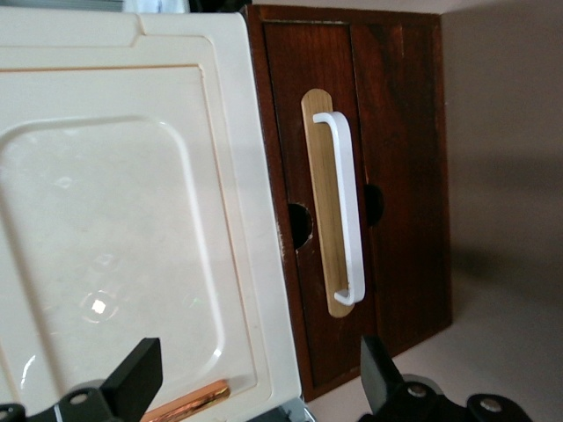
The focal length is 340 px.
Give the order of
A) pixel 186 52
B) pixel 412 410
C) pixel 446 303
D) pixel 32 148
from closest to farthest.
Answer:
pixel 412 410, pixel 32 148, pixel 186 52, pixel 446 303

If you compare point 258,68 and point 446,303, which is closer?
point 258,68

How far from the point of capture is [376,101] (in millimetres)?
305

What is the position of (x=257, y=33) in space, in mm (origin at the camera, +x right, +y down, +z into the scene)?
(-20, -135, 252)

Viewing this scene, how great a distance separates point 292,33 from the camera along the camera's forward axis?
264 mm

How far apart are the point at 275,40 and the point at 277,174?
0.10m

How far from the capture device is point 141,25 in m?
0.22

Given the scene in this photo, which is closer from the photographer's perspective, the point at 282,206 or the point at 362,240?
the point at 282,206

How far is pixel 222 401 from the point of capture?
0.926 ft

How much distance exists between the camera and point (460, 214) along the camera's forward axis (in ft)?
1.19

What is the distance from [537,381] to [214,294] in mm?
324

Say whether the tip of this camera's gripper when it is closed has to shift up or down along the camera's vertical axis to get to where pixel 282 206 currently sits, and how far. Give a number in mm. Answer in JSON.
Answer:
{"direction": "up", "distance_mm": 60}

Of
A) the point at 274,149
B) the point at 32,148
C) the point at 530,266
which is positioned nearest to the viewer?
the point at 32,148

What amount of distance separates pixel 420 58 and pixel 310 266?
221mm

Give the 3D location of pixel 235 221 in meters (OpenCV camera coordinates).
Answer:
(-0.039, 0.004, 0.271)

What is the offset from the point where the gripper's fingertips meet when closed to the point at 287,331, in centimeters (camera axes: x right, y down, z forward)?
(1.5, 5.4, 14.8)

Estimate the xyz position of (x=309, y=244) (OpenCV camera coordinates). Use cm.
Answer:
(2.2, 2.6, 30.2)

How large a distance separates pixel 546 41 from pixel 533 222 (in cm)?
14.6

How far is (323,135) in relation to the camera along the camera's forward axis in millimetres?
283

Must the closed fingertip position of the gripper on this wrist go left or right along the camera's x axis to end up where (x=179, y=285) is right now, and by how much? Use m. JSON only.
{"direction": "left", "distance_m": 0.068}

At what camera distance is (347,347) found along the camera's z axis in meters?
0.34

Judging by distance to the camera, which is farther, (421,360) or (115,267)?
(421,360)

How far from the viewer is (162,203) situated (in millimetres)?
245

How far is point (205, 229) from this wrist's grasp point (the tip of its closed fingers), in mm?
118

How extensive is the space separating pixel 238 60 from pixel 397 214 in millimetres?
205

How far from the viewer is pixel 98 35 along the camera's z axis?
21.2 centimetres

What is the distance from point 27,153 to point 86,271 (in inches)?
3.22
